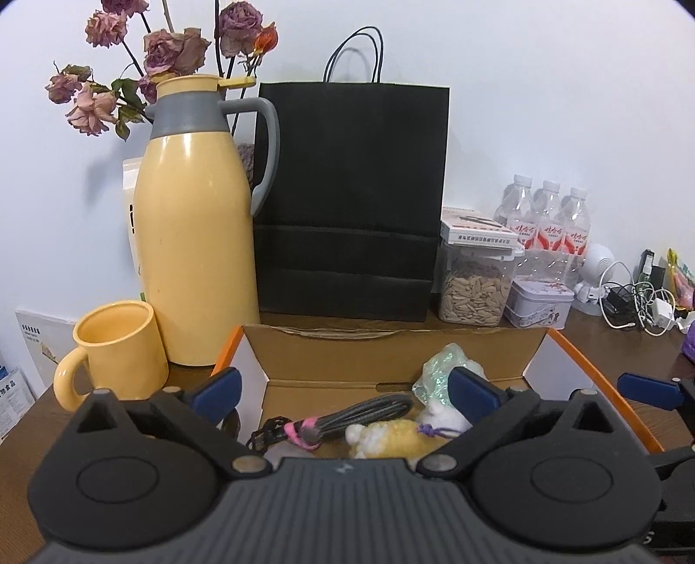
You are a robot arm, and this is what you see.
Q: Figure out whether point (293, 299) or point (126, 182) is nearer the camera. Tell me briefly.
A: Point (126, 182), by the look of it.
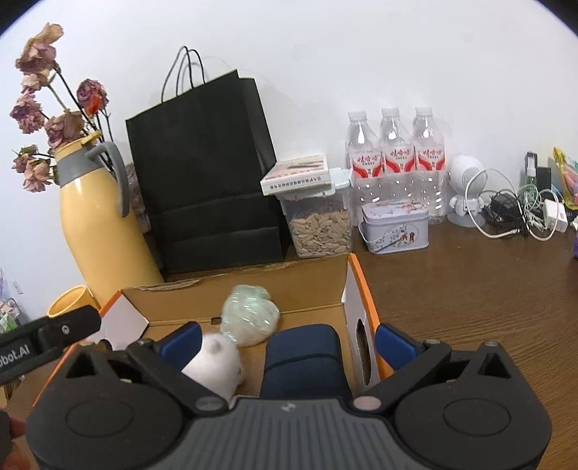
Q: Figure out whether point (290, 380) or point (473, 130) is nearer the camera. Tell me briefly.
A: Point (290, 380), by the look of it.
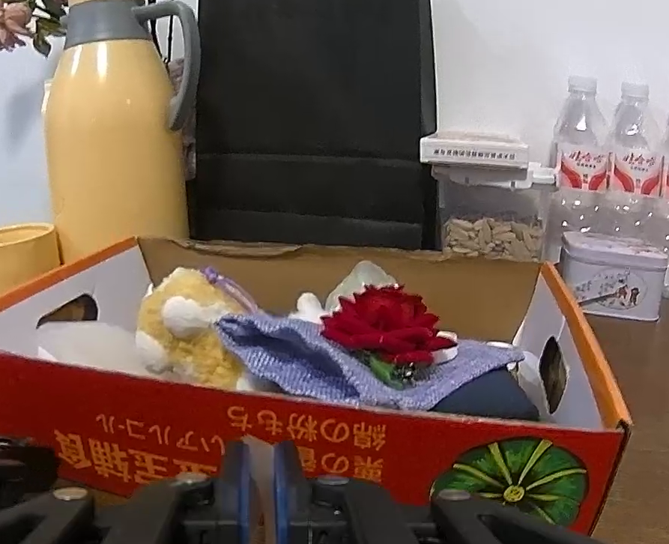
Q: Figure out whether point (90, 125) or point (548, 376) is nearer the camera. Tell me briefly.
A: Point (548, 376), by the look of it.
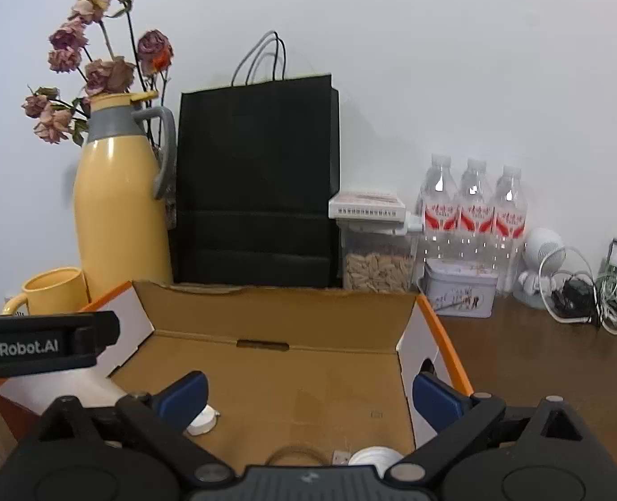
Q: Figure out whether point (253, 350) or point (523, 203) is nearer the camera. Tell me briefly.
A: Point (253, 350), by the look of it.
